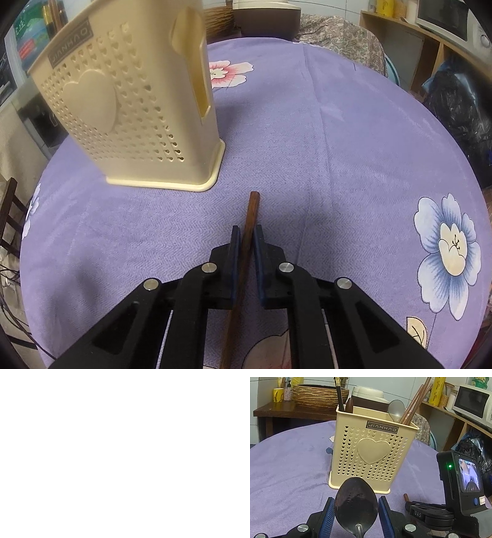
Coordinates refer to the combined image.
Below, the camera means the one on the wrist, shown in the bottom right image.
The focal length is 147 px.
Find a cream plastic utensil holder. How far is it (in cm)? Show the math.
Pixel: (373, 451)
Edges: (333, 446), (406, 454)
Span in the image = √((406 - 333)² + (454 - 446)²) = 73 px
Actual span ≈ 12.9 cm
Depth = focal length · actual span / span in the image = 147 · 12.9 / 73 = 26.0 cm
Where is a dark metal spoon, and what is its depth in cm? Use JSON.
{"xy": [356, 505], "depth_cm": 10.8}
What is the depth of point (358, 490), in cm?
11.3
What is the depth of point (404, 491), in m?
0.323
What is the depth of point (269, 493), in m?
0.231
